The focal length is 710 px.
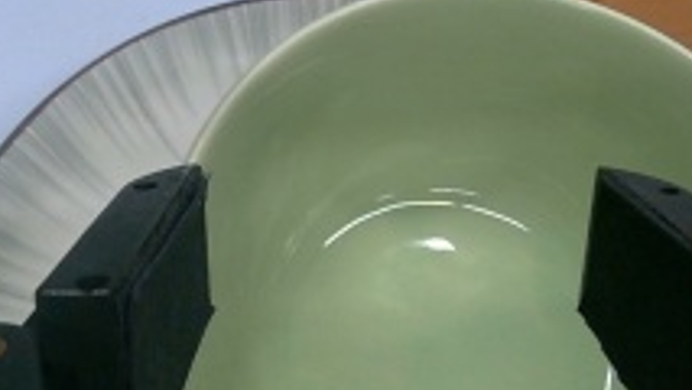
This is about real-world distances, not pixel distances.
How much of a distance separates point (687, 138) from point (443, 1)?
0.194 ft

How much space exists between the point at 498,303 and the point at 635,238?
0.291 ft

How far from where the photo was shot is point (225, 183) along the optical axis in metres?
0.130

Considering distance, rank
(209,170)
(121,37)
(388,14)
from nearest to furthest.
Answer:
(209,170) < (388,14) < (121,37)

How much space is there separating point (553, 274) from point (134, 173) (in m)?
0.109

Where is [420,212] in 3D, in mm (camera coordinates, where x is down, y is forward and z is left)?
(4, 178, -19)

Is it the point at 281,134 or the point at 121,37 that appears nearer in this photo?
the point at 281,134

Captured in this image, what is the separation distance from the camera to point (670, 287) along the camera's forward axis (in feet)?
0.276

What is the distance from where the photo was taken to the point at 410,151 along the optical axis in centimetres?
16.5

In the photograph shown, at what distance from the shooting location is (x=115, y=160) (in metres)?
0.175

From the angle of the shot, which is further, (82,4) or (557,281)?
(82,4)

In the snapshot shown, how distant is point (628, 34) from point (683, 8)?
0.113m

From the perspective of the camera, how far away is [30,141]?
0.158 metres

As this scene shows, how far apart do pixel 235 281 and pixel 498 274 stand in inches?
2.82

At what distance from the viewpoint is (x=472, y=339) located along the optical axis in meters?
0.173

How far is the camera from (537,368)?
0.564 feet

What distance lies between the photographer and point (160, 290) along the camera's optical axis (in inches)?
3.07

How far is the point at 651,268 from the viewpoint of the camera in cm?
8.8

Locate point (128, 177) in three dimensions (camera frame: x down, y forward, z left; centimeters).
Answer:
(-0.5, 17.8, 5.5)

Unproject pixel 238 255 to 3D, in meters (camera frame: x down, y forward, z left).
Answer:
(0.012, 0.141, 0.022)

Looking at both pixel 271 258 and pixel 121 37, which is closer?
pixel 271 258

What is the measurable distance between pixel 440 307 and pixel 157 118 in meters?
0.086

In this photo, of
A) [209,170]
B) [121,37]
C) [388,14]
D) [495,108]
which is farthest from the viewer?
[121,37]
